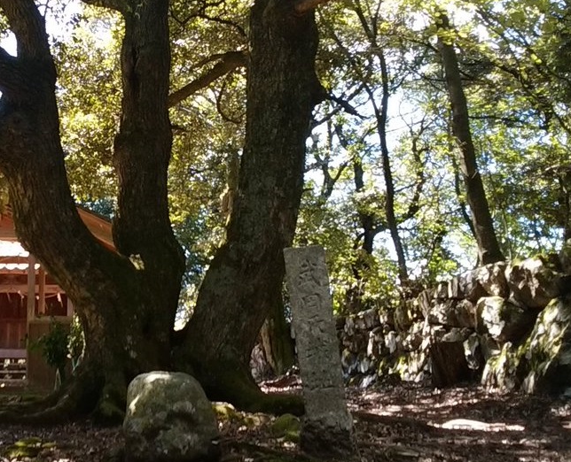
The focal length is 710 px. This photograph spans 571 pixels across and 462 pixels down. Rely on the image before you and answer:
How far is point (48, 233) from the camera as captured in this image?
7.34 metres

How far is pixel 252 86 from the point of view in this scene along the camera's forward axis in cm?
835

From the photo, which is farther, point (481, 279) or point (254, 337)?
point (481, 279)

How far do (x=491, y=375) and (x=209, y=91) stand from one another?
11.1 m

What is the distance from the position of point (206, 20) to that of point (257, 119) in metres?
6.10

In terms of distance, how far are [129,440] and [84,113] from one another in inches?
388

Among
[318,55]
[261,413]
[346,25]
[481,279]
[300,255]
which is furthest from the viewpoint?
[346,25]

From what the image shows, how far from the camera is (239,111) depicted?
1565cm

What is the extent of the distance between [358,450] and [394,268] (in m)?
10.8

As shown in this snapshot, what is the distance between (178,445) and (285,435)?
4.56ft

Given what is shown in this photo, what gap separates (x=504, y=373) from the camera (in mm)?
9863

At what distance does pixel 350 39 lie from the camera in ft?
53.1

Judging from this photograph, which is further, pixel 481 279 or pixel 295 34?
pixel 481 279

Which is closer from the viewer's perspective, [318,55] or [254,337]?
[254,337]

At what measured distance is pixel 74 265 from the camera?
294 inches

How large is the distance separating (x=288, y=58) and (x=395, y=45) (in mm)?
7990

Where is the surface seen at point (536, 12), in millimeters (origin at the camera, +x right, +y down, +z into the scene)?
(3633, -3159, 10227)

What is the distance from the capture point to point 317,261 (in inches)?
214

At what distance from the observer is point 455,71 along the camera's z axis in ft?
41.0

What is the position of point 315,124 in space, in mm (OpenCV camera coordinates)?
(801, -2883, 19044)

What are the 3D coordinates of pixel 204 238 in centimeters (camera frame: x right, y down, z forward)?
(-250, 23, 2172)

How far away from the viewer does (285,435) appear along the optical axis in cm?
621

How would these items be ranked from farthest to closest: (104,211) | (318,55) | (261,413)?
(104,211) > (318,55) > (261,413)
